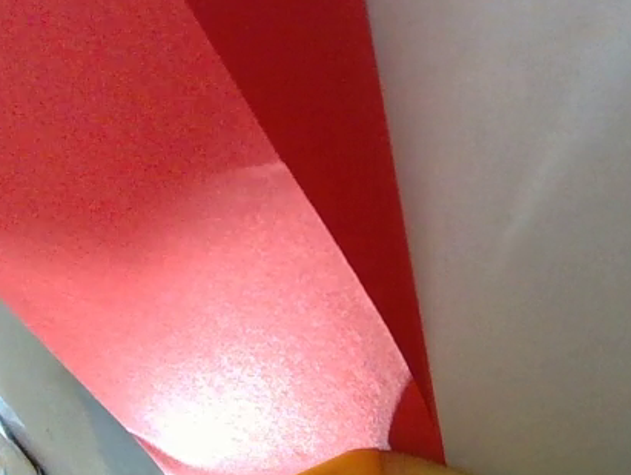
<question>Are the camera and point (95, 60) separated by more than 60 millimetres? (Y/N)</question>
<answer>Y</answer>
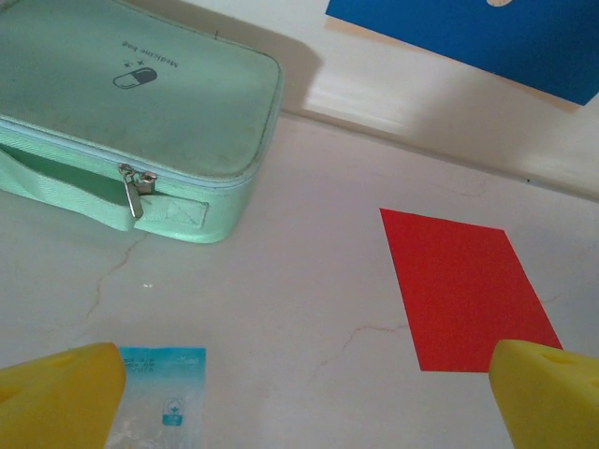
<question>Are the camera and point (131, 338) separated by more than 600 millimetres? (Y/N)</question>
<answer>N</answer>
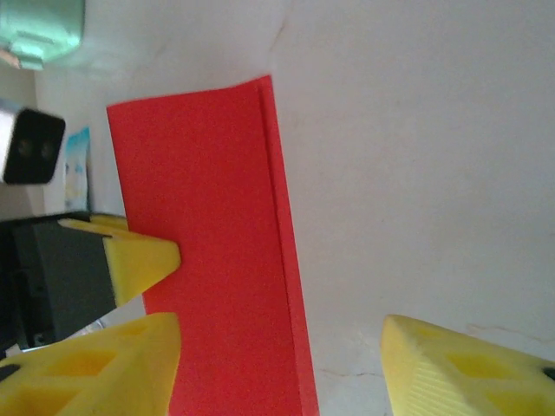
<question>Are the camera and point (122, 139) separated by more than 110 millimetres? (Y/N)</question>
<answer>Y</answer>
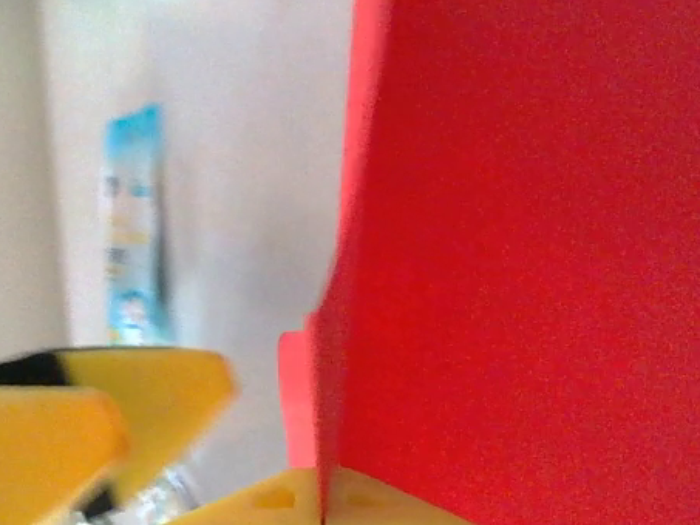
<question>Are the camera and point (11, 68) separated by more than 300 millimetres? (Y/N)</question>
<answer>Y</answer>
